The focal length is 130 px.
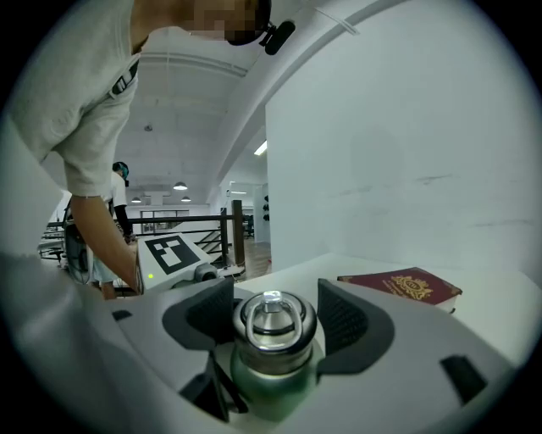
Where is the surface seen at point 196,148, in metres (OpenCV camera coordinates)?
(-2.459, -2.221, 3.445)

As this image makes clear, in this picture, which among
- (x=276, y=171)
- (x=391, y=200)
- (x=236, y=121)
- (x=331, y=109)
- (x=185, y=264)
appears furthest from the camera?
(x=236, y=121)

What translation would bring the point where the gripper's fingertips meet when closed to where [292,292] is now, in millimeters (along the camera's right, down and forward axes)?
(56, 137, 194)

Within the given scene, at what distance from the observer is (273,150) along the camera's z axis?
991 millimetres

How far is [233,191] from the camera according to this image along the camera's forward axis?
4.808m

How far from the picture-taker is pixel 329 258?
52.2 centimetres

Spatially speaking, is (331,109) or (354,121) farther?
(331,109)

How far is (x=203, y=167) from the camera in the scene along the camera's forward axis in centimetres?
427.8

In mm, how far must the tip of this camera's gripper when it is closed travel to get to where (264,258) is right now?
3180

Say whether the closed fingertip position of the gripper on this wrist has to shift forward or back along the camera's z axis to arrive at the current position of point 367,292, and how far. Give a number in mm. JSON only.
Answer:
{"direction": "back", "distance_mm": 51}

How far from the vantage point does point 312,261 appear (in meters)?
0.505

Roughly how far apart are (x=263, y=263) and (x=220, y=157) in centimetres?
265.5

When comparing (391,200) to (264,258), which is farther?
(264,258)

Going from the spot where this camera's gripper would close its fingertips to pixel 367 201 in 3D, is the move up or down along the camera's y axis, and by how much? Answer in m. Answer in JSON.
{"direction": "up", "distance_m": 0.120}

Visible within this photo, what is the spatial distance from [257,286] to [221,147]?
10.632 feet

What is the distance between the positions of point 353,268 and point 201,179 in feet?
18.240

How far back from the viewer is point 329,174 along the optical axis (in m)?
0.585

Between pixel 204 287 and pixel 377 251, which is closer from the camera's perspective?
pixel 204 287

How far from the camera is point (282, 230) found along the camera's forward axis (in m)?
0.935

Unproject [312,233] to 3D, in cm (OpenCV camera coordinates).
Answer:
(21.9, 8.7, 69.3)

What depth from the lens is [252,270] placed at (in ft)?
7.608

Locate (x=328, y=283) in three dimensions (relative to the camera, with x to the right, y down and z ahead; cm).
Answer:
(3.8, 4.5, 7.9)

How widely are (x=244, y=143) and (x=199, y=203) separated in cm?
389.2

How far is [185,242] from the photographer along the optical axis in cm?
15.1

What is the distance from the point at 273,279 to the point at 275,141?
3.300 feet

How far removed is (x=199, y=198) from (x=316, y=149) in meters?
5.198

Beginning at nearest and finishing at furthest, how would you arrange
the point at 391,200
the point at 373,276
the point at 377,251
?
the point at 373,276, the point at 391,200, the point at 377,251
